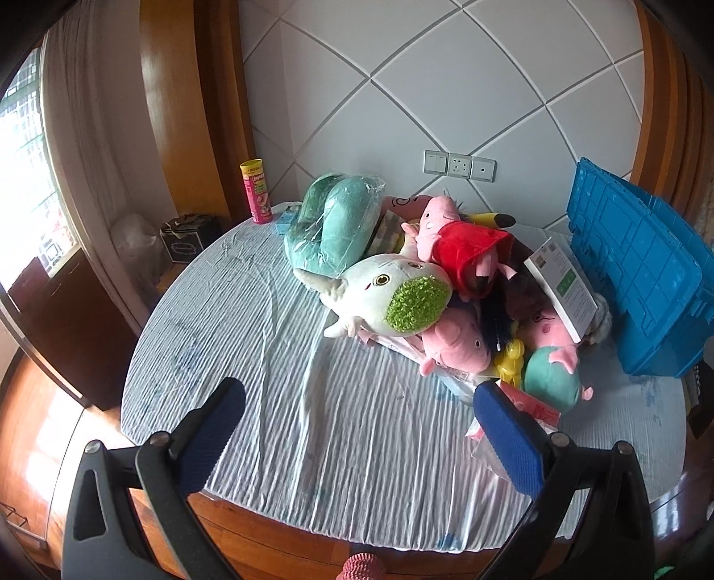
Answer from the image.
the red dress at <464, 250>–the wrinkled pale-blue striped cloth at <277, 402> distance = 35.6cm
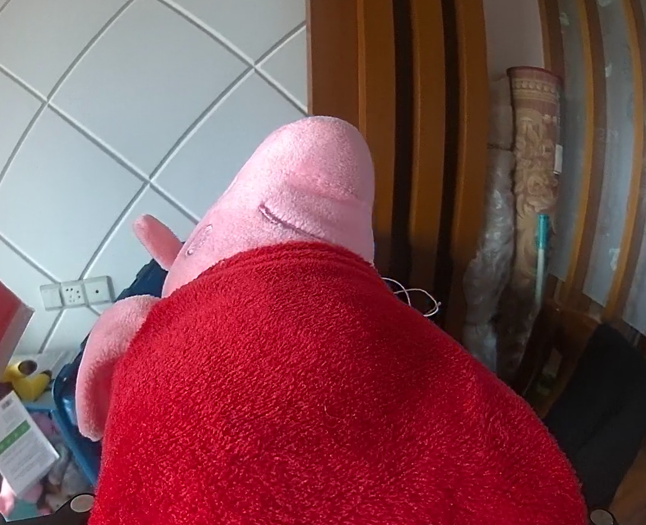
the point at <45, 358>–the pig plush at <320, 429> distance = 108.9cm
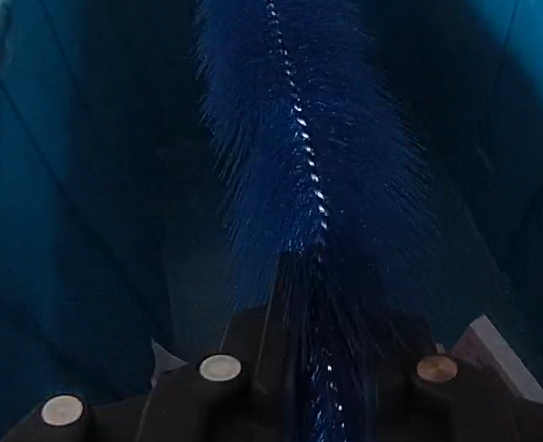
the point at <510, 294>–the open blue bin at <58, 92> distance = 40.3cm
